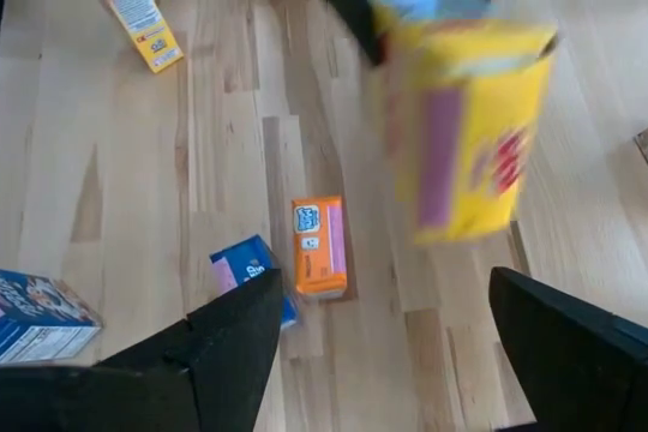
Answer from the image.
**The blue box at pixel column 244, row 259 or the yellow box at pixel column 137, row 18, which one's closer?**
Should be the blue box.

**i need the depth for the orange box at pixel column 318, row 226**
Looks like 308 millimetres.

**Not the length, the width: how wide is the orange box at pixel column 318, row 226?**
That'd be about 38 millimetres.

**how long is the orange box at pixel column 318, row 226 actually, not in the image**
Somewhere around 80 millimetres.

**How far does the blue box at pixel column 244, row 259 sit from the yellow box at pixel column 137, row 18?**
About 301 millimetres, straight-line.

